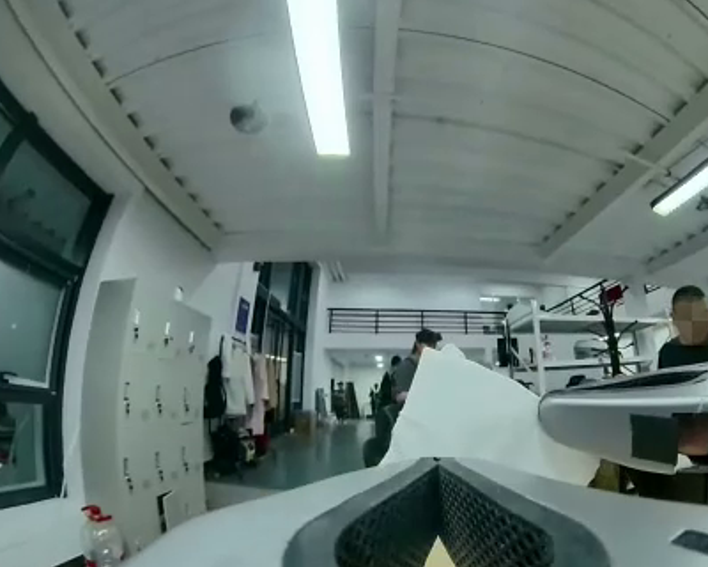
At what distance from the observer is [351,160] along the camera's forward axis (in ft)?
6.54

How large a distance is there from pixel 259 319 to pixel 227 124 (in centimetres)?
335.8

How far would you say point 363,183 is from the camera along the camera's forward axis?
2.20m

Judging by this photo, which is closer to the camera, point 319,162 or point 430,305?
point 319,162

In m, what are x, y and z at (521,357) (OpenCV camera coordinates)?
(1.553, 0.673, 2.115)

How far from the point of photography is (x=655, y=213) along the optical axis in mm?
1584

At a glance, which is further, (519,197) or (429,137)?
(519,197)

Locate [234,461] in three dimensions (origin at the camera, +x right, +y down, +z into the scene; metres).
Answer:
(-1.393, 1.817, 2.525)

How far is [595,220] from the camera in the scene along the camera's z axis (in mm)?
1752

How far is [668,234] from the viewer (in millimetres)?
1747

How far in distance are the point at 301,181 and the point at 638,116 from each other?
98.07 inches

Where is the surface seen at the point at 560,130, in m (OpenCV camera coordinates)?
(1.259, -1.089, 1.341)

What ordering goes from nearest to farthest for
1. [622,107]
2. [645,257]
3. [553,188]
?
1. [622,107]
2. [553,188]
3. [645,257]

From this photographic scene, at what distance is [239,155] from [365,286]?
11.855 ft

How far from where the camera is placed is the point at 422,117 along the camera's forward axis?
1561 millimetres

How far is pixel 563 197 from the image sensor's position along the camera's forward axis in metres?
1.86

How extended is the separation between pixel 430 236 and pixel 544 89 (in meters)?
1.70

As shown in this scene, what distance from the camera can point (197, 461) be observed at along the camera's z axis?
182.6 centimetres

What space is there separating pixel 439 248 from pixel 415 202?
585 mm

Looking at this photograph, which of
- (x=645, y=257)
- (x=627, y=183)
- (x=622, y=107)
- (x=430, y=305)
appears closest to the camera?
(x=622, y=107)

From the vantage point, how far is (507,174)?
5.992 feet

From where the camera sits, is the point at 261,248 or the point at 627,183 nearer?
the point at 627,183

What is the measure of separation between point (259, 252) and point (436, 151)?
2014mm
